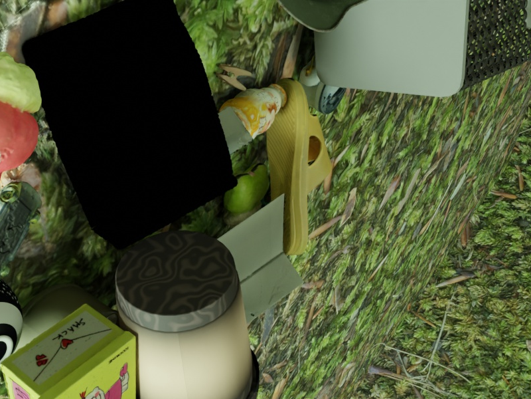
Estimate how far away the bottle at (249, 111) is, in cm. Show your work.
Opposite edges: (280, 85), (245, 129)
True size parallel to the image plane: about 7.7 cm
Size in pixels = sqrt((280 - 245)^2 + (129 - 85)^2) = 56 px
Focal length: about 610 px
Distance from the camera = focal length * true size / size in pixels = 610 * 7.7 / 56 = 83.9 cm
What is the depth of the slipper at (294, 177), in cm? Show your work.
Opposite edges: (287, 78), (303, 252)
True size parallel to the image plane: about 26.2 cm
Size in pixels = sqrt((303 - 287)^2 + (252 - 78)^2) = 175 px
Distance from the camera = focal length * true size / size in pixels = 610 * 26.2 / 175 = 91.3 cm
